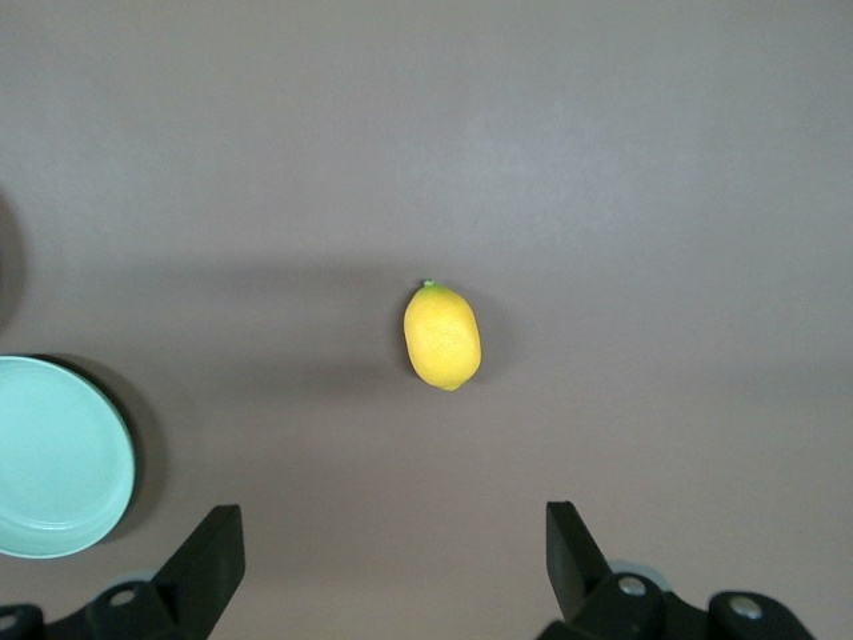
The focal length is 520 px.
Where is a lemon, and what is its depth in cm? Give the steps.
Position in the image: (440, 326)
Opposite edges: (431, 281), (452, 389)
Span in the image = √((452 − 431)² + (389 − 281)²) = 110 px
True span ≈ 9.3 cm
Distance from the camera = focal length × true span / span in the image = 520 × 9.3 / 110 = 44.0 cm
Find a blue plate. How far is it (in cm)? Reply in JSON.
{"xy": [67, 447], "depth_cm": 49.3}
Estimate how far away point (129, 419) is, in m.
0.494
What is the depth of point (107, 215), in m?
0.456
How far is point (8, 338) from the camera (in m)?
0.481
